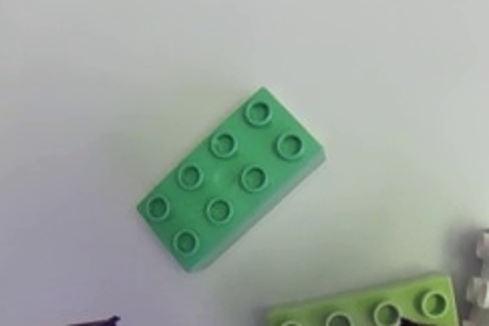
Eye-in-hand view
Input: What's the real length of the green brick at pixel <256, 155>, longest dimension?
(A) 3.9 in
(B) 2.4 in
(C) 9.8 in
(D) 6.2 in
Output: B
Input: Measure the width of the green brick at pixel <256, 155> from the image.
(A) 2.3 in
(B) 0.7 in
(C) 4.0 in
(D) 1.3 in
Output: D
